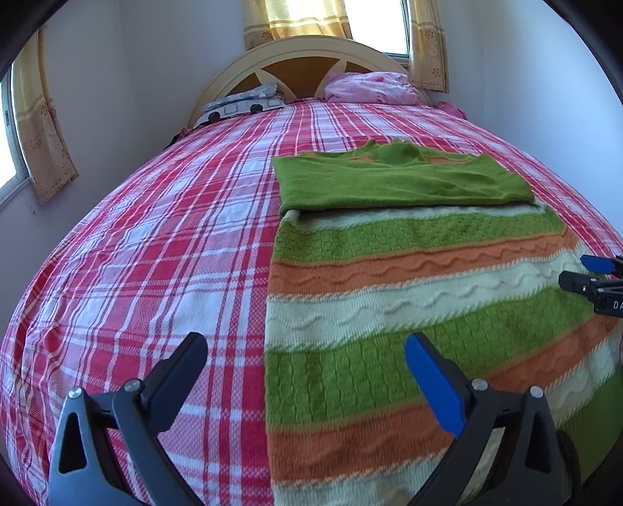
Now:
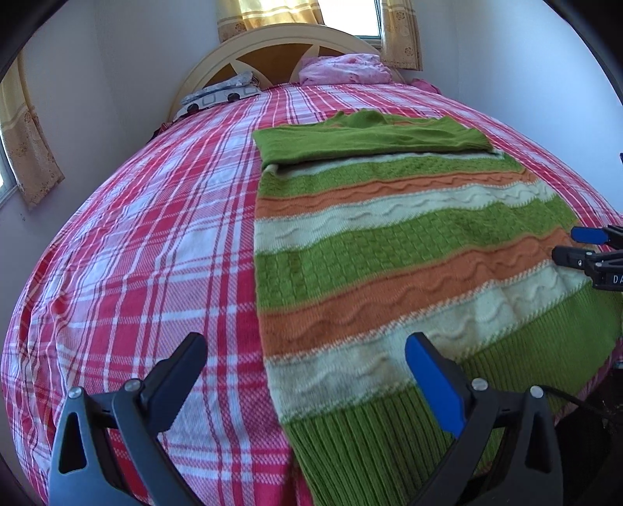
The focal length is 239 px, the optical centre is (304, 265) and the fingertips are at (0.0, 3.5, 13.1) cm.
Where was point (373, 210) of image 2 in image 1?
[414, 299]
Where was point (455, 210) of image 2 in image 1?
[506, 303]
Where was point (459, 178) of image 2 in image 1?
[508, 250]
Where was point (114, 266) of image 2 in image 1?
[107, 312]
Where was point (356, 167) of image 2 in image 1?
[393, 226]
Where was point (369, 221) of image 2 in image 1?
[409, 316]
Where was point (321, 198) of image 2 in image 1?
[351, 271]
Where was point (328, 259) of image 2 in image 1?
[355, 371]
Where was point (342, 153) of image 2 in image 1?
[377, 203]
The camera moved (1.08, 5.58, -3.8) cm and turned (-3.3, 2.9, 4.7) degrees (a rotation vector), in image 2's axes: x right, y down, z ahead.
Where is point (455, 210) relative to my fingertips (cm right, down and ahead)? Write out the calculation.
Match in image 1: (506, 303)
Lens distortion: too large to triangulate
Estimated depth ~ 17.1 cm
Right of the camera ~ 13.0 cm
Down from the camera ~ -4.7 cm
From the fingertips = (right, down, depth) - fingertips = (13.0, -4.7, 17.1) - (0.0, 3.5, 13.1) = (13.0, -8.2, 4.0) cm
Between the fingers? no
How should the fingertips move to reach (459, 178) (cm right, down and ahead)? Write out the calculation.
Match in image 1: (508, 250)
Lens distortion: too large to triangulate
Estimated depth ~ 20.9 cm
Right of the camera ~ 17.0 cm
Down from the camera ~ -9.5 cm
From the fingertips = (right, down, depth) - fingertips = (17.0, -9.5, 20.9) - (0.0, 3.5, 13.1) = (17.0, -13.0, 7.8) cm
Between the fingers? no
